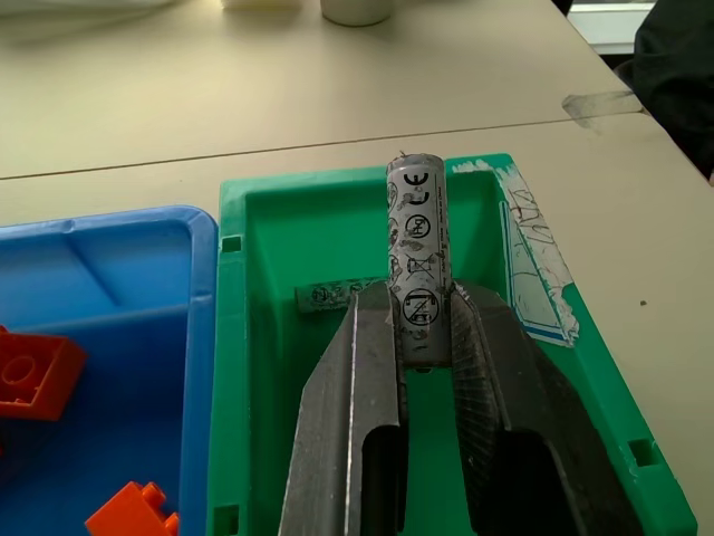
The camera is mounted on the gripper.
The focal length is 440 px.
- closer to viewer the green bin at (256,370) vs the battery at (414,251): the battery
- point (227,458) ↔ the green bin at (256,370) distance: 30 mm
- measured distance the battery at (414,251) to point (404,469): 46 mm
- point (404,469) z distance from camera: 62 mm
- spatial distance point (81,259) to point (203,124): 161 mm
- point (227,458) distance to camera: 114 mm
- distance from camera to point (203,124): 311 mm
